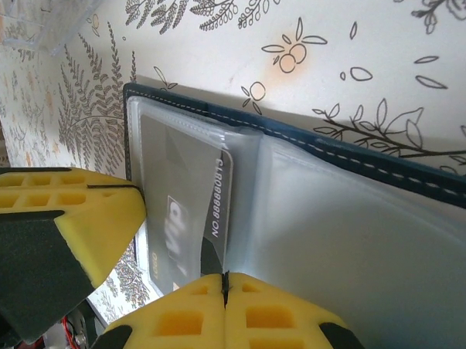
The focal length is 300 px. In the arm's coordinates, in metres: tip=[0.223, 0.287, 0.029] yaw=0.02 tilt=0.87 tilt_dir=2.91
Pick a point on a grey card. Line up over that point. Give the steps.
Grey card: at (176, 198)
Going straight down, the gripper lands at: (256, 271)
Offset right in the picture ≈ -0.036 m
Offset up in the picture ≈ 0.019 m
Picture right, in the arm's axes = (cos(yaw), sin(yaw)) = (cos(0.02), sin(0.02)) = (1.000, 0.020)
Picture up, in the arm's axes = (-sin(yaw), cos(yaw)) = (-0.020, 1.000)
Move = offset right × picture right + offset up × picture up = -0.036 × (1.000, 0.020) + 0.019 × (-0.020, 1.000) = (-0.036, 0.018) m
Goal = tip + move = (0.223, 0.287) + (-0.036, 0.018) = (0.187, 0.305) m
Distance to move = √((-0.036)² + 0.018²) = 0.040 m
Already lined up (within 0.02 m)? 0.040 ≥ 0.02, so no
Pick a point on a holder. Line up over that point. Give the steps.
Holder: at (358, 156)
Going straight down, the gripper lands at: (256, 271)
Offset right in the picture ≈ 0.030 m
Offset up in the picture ≈ 0.043 m
Picture right, in the arm's axes = (cos(yaw), sin(yaw)) = (cos(0.02), sin(0.02)) = (1.000, 0.020)
Picture up, in the arm's axes = (-sin(yaw), cos(yaw)) = (-0.020, 1.000)
Move = offset right × picture right + offset up × picture up = 0.030 × (1.000, 0.020) + 0.043 × (-0.020, 1.000) = (0.029, 0.044) m
Goal = tip + move = (0.223, 0.287) + (0.029, 0.044) = (0.252, 0.331) m
Distance to move = √(0.029² + 0.044²) = 0.053 m
Already lined up (within 0.02 m)? 0.053 ≥ 0.02, so no
